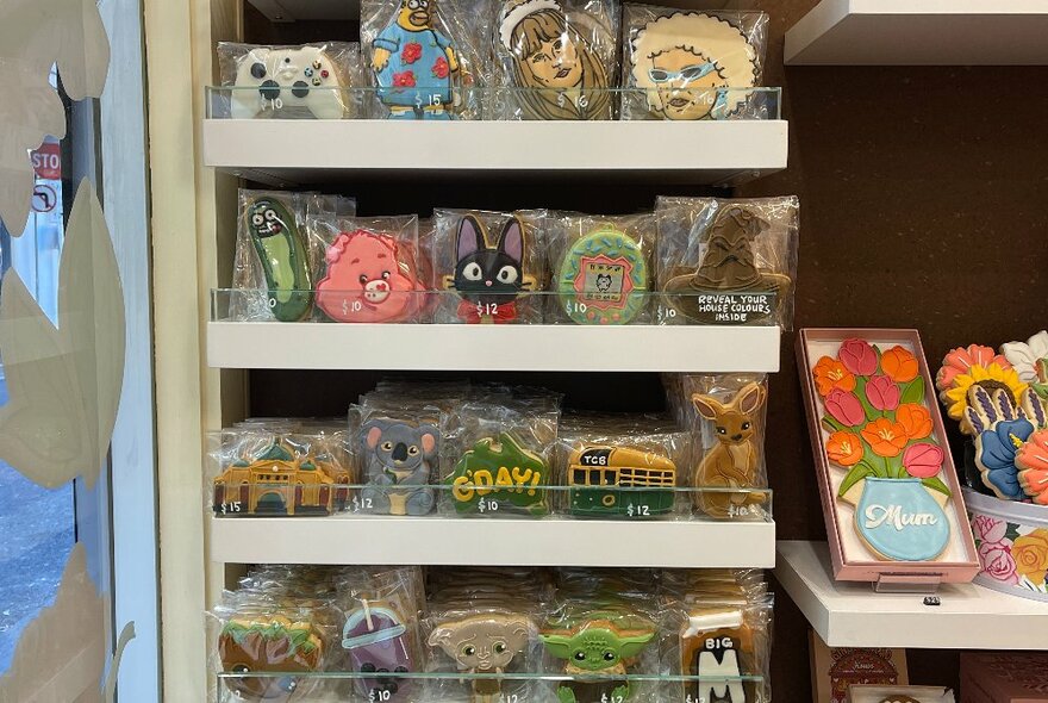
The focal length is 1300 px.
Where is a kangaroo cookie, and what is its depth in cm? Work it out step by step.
Position in the image: (730, 450)
Edge pixels: (721, 516), (740, 389)
Apparent size = sqrt((740 - 721)^2 + (516 - 389)^2) = 128 px
True size: about 10.4 cm
Distance from the camera = focal length * true size / apparent size = 1300 * 10.4 / 128 = 105.6 cm
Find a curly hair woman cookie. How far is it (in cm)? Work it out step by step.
Position in the image: (692, 66)
Edge pixels: (630, 58), (758, 74)
Apparent size = sqrt((758 - 630)^2 + (74 - 58)^2) = 129 px
True size: about 10.4 cm
Distance from the camera = focal length * true size / apparent size = 1300 * 10.4 / 129 = 104.8 cm
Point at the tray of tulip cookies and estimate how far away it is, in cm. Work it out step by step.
Position in the image: (883, 460)
Edge pixels: (844, 329), (923, 586)
Apparent size = sqrt((923 - 844)^2 + (586 - 329)^2) = 269 px
True size: about 23.2 cm
Distance from the camera = focal length * true size / apparent size = 1300 * 23.2 / 269 = 112.1 cm
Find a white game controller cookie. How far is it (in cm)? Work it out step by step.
Position in the image: (287, 82)
Edge pixels: (236, 82), (341, 84)
Apparent size = sqrt((341 - 236)^2 + (84 - 82)^2) = 105 px
True size: about 8.4 cm
Distance from the camera = focal length * true size / apparent size = 1300 * 8.4 / 105 = 104.0 cm
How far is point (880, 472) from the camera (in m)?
1.11
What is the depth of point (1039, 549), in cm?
106.4
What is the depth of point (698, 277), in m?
1.04
